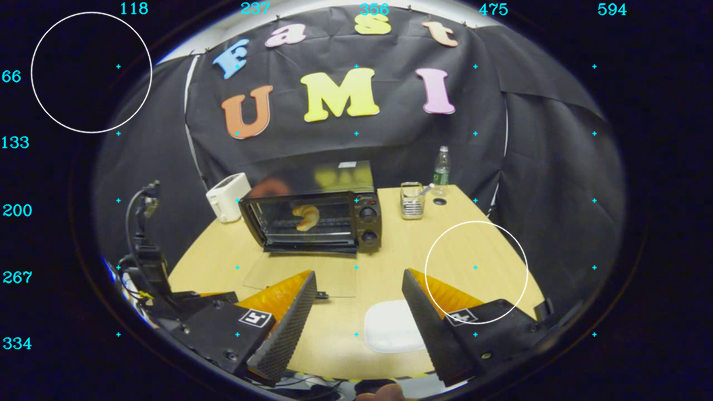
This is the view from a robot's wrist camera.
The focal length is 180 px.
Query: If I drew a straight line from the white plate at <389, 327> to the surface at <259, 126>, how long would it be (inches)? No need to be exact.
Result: About 39 inches
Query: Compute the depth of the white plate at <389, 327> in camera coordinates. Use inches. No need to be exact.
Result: About 10 inches
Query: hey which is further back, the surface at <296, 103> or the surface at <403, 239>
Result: The surface at <296, 103>
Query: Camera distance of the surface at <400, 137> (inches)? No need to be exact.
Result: About 30 inches
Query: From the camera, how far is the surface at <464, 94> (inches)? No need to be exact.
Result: About 25 inches
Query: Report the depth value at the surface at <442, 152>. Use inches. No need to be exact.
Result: About 24 inches
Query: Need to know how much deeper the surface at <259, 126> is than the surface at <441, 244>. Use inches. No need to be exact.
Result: About 10 inches
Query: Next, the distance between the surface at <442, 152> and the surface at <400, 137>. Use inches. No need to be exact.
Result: About 9 inches
